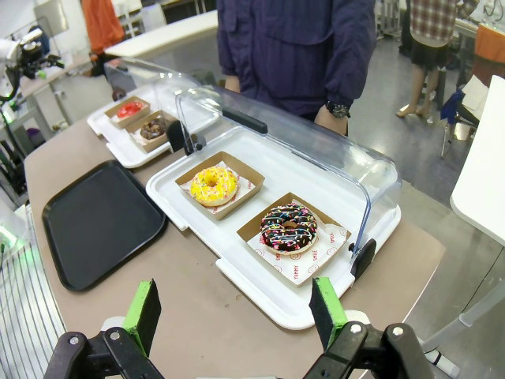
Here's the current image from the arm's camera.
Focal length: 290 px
Query: Quick check: the yellow-iced sprinkled donut at pixel (215, 185) wider than 200 mm?
A: Yes
B: No
Result: B
